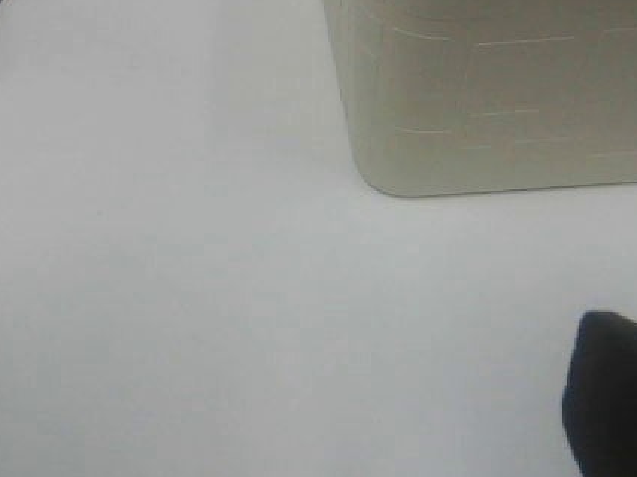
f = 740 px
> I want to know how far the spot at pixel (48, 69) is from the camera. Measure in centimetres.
The distance from the camera to the spot at pixel (48, 69) is 49.7 cm.
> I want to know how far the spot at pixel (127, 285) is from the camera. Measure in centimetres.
The distance from the camera to the spot at pixel (127, 285) is 40.6 cm.
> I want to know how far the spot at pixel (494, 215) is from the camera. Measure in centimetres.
The distance from the camera to the spot at pixel (494, 215) is 45.1 cm.
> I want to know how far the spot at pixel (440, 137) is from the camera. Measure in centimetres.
The distance from the camera to the spot at pixel (440, 137) is 40.3 cm.
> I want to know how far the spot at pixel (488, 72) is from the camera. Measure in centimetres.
The distance from the camera to the spot at pixel (488, 72) is 36.2 cm.
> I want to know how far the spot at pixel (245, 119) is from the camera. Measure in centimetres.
The distance from the camera to the spot at pixel (245, 119) is 48.2 cm.
